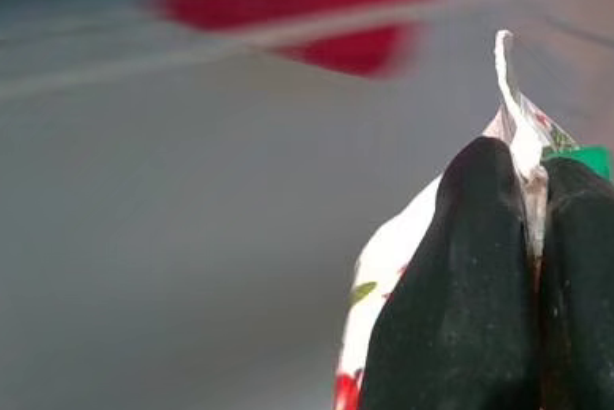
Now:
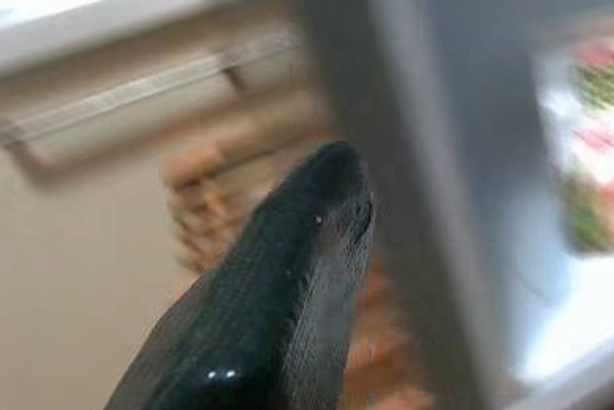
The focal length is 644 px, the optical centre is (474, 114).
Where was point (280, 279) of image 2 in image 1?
on the gripper
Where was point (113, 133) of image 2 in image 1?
out of view
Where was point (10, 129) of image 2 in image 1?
out of view
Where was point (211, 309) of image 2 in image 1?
on the gripper
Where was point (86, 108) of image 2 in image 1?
out of view
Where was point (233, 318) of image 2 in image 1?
on the gripper
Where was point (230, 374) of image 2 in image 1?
on the gripper
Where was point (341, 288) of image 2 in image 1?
on the gripper
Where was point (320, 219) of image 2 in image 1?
on the gripper
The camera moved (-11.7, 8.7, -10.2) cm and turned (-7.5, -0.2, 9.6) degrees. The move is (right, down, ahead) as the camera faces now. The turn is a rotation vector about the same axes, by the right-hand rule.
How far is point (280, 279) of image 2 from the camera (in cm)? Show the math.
Match in image 1: it moves with the camera, so can't triangulate
Depth: about 6.6 cm
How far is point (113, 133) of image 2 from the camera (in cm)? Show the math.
Match in image 1: out of view, so can't triangulate
Depth: about 60.7 cm
